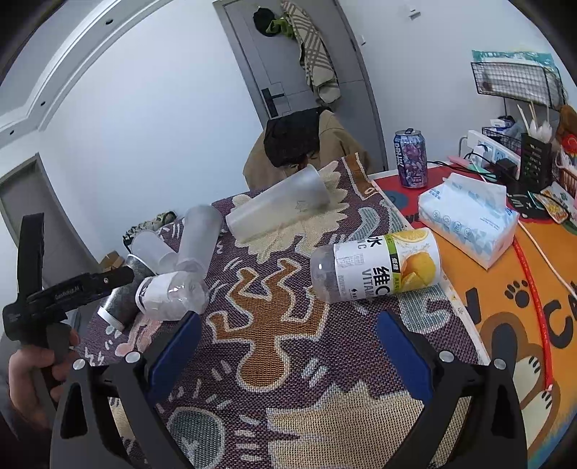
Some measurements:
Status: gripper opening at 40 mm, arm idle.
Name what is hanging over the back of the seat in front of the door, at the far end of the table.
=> A tan jacket with something black on it
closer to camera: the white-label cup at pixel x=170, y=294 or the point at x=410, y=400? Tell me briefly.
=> The point at x=410, y=400.
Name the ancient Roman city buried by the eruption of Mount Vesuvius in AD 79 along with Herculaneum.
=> Pompeii
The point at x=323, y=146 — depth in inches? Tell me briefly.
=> Around 30.7 inches.
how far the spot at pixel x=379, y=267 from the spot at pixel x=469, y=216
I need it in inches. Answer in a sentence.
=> It's about 5.9 inches.
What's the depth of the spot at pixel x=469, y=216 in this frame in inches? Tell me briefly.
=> 8.0 inches or so.
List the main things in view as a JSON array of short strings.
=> ["patterned tablecloth", "clear container with fruit label", "translucent cups", "purple can", "tissue pack", "black mesh holder", "wire basket", "jacket", "striped cloth", "door", "hand", "gripper"]
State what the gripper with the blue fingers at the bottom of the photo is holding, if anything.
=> Nothing
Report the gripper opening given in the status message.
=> 40 mm
